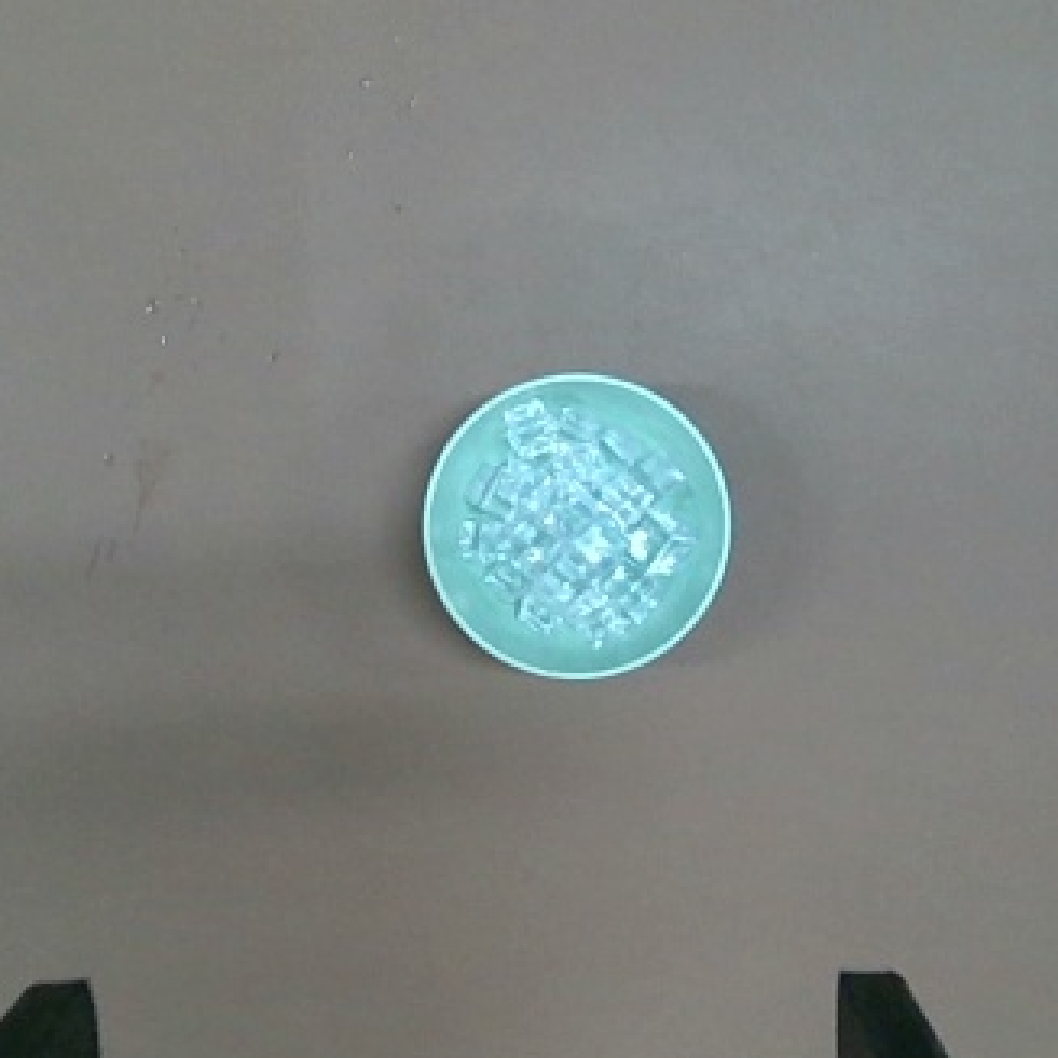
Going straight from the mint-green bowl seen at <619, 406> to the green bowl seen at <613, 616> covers 9.7 cm.
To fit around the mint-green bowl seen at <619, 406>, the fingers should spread 13.6 cm.
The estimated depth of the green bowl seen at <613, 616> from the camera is 57.9 cm.
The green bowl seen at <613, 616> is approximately 13.7 cm in width.
